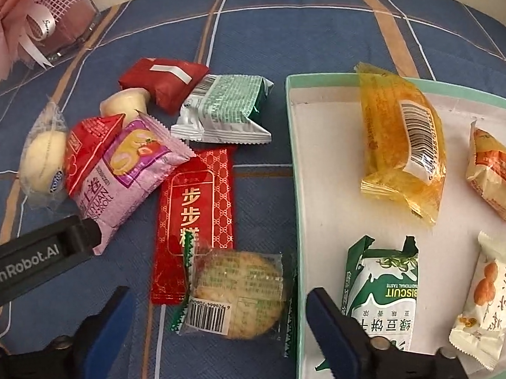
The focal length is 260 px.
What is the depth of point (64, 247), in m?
0.09
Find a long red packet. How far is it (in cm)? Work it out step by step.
Pixel: (196, 197)
Edge pixels: (157, 222), (233, 229)
Size in the image = sqrt((233 - 157)**2 + (229 - 222)**2) = 76 px
Physical size ~ 5.3 cm
Distance = focal length * physical size / size in the image = 260 * 5.3 / 76 = 18.1 cm
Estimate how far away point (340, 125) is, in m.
0.17
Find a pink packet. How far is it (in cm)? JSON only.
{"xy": [143, 153], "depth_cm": 16.4}
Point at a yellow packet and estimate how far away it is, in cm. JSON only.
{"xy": [404, 147], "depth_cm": 11.2}
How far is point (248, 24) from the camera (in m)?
0.23
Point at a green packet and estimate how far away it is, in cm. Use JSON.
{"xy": [219, 110], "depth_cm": 16.5}
